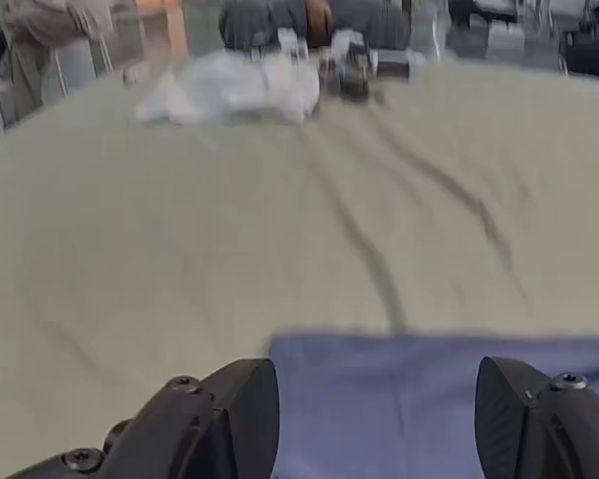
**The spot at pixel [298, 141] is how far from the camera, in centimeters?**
~56.6 cm

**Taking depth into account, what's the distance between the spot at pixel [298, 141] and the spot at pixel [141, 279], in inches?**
~11.9 in

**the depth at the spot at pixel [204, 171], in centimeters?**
~51.8 cm

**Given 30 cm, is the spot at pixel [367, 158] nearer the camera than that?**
no

